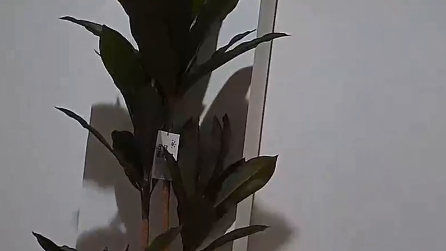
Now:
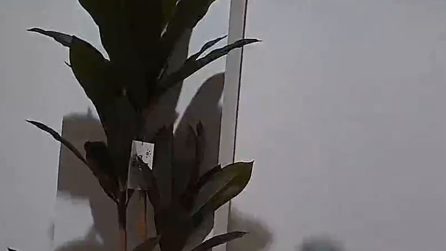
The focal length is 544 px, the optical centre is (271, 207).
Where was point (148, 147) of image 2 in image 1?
[174, 138]
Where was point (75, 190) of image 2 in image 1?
[100, 178]
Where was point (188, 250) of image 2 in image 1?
[209, 241]
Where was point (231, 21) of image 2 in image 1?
[260, 14]
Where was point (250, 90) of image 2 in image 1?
[277, 84]
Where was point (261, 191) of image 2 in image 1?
[284, 186]
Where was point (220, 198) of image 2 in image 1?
[243, 191]
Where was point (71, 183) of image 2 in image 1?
[97, 171]
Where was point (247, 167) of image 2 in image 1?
[271, 161]
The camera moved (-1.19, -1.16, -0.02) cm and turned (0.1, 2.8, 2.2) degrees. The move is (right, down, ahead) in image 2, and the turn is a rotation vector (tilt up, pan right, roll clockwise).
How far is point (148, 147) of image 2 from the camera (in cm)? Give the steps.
In image 1: (174, 138)
Lens distortion: small
Corrected for the turn = (174, 138) rotated by (-0.1, -2.8, -2.2) degrees = (144, 143)
Shift in x = 144 - 148 = -4 px, too small to triangulate
Depth by eye: about 143.3 cm
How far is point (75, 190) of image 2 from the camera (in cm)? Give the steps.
In image 1: (100, 178)
Lens distortion: small
Corrected for the turn = (100, 178) rotated by (-0.1, -2.8, -2.2) degrees = (69, 186)
Shift in x = 69 - 75 = -6 px, too small to triangulate
Depth by eye: about 160.9 cm
